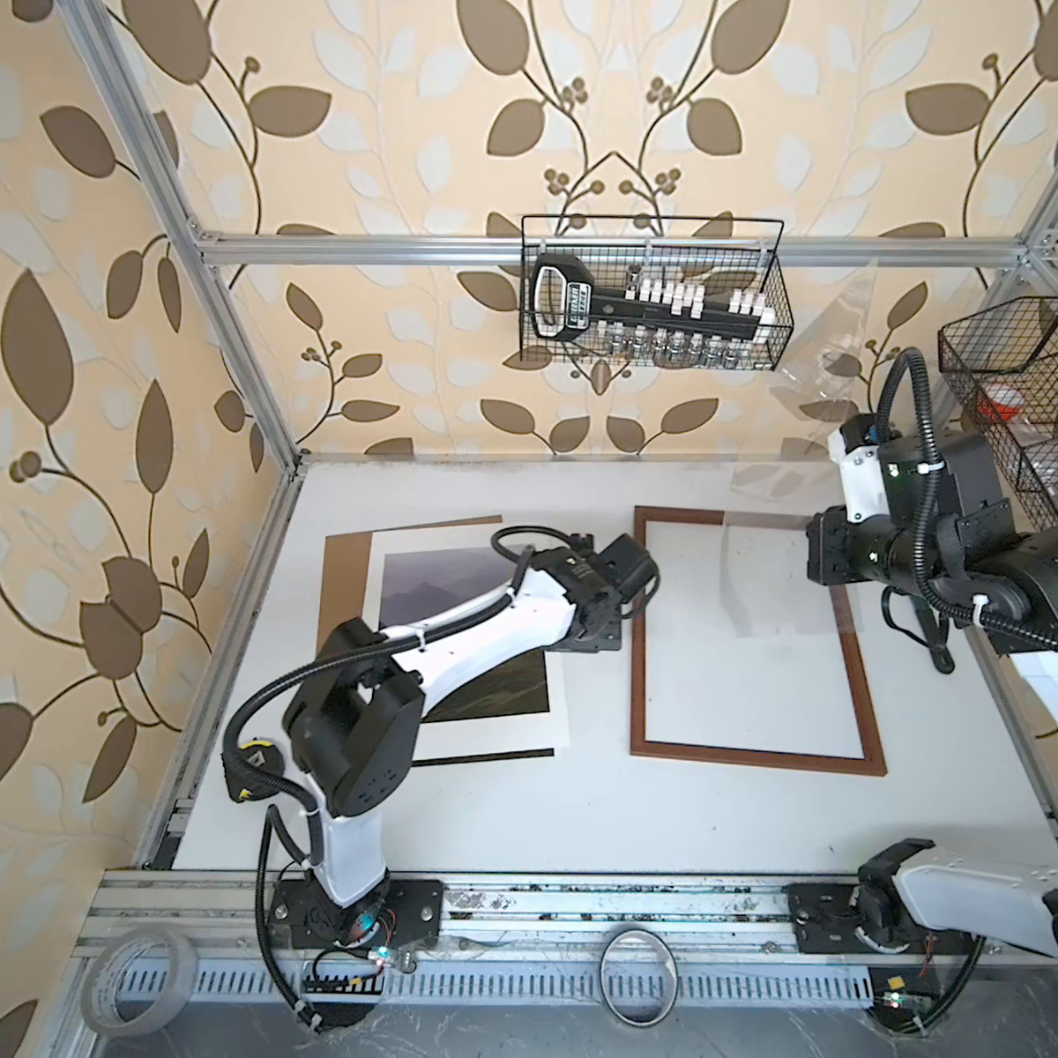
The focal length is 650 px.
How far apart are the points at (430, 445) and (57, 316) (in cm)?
61.7
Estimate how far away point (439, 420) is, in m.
1.204
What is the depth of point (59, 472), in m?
0.712
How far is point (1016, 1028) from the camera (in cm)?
69.2
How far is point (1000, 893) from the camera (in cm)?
52.7
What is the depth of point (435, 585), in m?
1.048
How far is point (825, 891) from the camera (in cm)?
76.6
